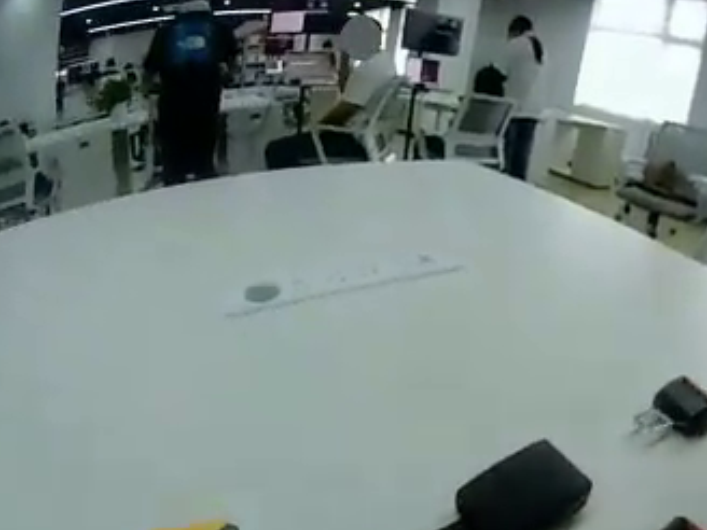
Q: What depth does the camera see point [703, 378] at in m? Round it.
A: 0.35 meters
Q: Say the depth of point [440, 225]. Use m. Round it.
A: 0.73 meters
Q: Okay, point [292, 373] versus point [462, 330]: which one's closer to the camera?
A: point [292, 373]
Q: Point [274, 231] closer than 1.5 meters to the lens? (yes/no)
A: yes
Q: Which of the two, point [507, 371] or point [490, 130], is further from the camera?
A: point [490, 130]
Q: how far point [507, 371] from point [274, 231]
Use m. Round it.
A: 0.43 meters
